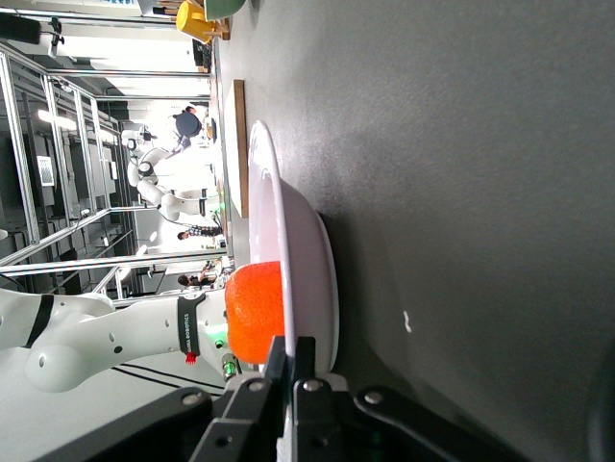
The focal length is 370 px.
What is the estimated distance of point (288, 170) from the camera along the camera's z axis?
12.20 inches

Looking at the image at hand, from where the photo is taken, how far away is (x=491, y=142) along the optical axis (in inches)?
3.48

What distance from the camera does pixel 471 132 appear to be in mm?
95

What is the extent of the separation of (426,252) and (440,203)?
0.018 meters

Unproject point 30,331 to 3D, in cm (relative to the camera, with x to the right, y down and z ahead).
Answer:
(-51.6, 18.2, 67.8)

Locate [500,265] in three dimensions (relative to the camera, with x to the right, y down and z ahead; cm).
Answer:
(4.5, 0.8, 8.9)

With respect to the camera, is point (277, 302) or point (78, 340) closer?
point (277, 302)

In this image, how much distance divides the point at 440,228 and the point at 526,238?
0.032 meters

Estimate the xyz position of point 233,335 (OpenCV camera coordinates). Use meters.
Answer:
(-0.044, 0.059, 0.213)

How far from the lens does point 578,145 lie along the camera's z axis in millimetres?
68

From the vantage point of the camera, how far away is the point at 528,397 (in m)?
0.082

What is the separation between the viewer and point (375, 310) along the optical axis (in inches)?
6.30

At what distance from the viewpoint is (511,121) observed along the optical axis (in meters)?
0.082

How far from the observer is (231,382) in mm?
124

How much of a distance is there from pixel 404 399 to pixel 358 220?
83 millimetres

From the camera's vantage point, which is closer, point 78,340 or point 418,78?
point 418,78

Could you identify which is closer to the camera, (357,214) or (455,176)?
(455,176)

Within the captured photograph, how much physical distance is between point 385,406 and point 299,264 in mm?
74

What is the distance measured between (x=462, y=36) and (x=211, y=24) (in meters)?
0.920

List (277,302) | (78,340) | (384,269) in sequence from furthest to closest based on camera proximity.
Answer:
1. (78,340)
2. (277,302)
3. (384,269)

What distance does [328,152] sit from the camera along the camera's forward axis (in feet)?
0.682

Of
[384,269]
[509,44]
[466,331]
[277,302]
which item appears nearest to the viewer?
[509,44]

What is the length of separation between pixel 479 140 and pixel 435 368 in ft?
0.234
